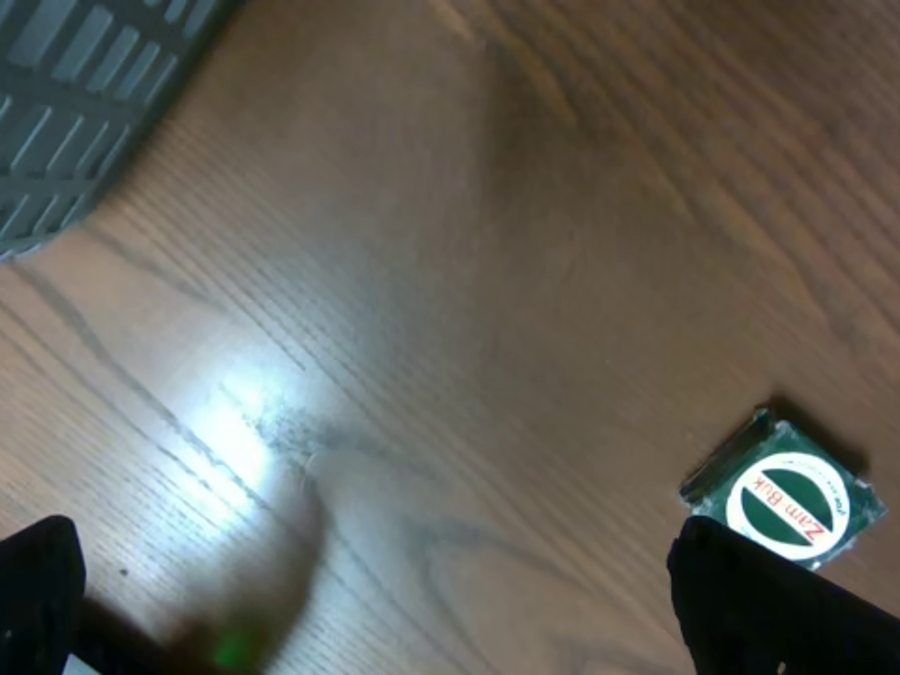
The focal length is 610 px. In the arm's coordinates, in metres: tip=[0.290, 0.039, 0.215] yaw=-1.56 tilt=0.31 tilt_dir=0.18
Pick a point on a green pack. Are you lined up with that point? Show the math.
Green pack: pixel (771, 486)
Where the gripper would land: (391, 339)
Gap right in the image: about 0.184 m
Gap up in the image: about -0.063 m
Image right, in the arm's axes = (cos(yaw), sin(yaw)) = (cos(-1.56), sin(-1.56)) = (0.011, -1.000)
Image up, in the arm's axes = (-sin(yaw), cos(yaw)) = (1.000, 0.011)
Move = gap right * image right + gap up * image up = 0.184 * (0.011, -1.000) + (-0.063) * (1.000, 0.011) = (-0.061, -0.185) m
New position = tip + move = (0.290, 0.039) + (-0.061, -0.185) = (0.229, -0.146) m
Length of the move = sqrt((-0.061)^2 + (-0.185)^2) = 0.195 m
Lined up (within 0.02 m)? 0.195 >= 0.02, so no
